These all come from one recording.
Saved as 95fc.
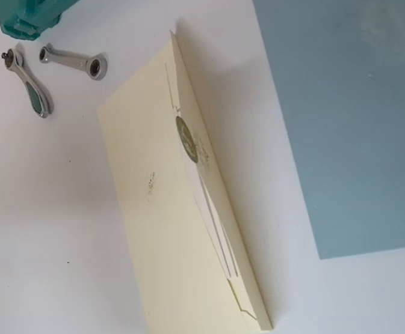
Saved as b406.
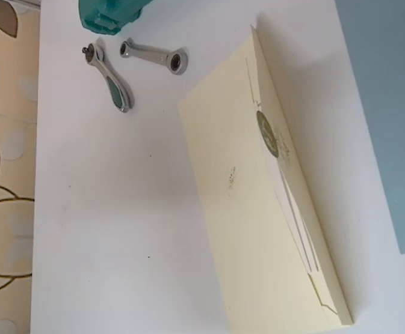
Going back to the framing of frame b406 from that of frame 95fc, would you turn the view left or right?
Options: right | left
left
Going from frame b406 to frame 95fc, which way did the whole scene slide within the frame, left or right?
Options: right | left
left
